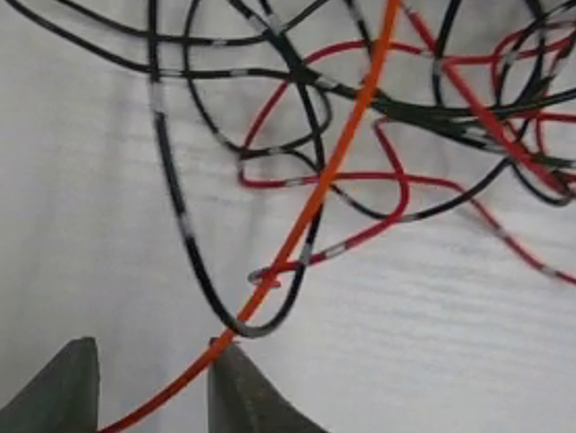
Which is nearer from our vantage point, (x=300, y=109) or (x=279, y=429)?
(x=279, y=429)

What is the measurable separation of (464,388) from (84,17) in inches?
4.48

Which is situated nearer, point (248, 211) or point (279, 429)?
point (279, 429)

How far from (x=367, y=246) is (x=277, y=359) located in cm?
3.1

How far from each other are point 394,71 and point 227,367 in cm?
8.1

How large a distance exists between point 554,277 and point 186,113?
86mm

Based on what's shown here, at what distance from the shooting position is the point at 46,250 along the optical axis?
0.168 meters

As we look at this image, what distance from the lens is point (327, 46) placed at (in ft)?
0.571

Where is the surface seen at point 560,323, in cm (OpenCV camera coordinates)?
(5.7, 2.3, 18.4)

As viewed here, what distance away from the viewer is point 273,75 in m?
0.176

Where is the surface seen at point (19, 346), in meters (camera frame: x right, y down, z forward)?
(-0.058, 0.028, 0.167)

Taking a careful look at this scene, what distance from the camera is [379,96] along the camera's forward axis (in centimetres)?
17.0

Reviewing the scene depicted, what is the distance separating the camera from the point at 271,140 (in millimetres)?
175

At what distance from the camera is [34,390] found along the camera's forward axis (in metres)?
0.110

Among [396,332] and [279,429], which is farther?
[396,332]

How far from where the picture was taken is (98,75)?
171mm

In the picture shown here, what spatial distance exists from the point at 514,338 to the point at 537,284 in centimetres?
1.3

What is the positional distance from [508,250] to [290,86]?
5.8cm

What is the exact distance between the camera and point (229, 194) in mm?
174

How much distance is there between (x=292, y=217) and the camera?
6.93 inches

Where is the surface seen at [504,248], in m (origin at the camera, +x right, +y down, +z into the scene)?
(0.045, 0.007, 0.183)
